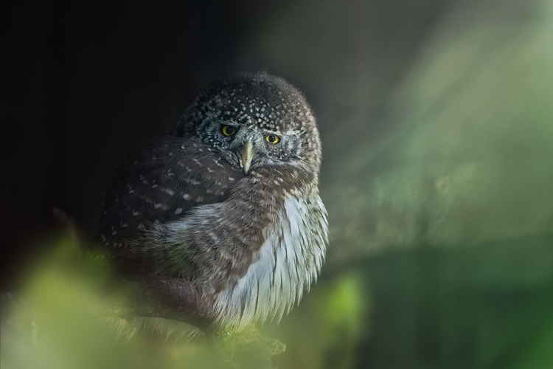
Q: Jaw opening for the owl at (226, 201)?
A: roughly 9.8 centimeters
Q: How far off is the owl at (226, 201) from whoever took this picture?
A: roughly 33.1 centimeters
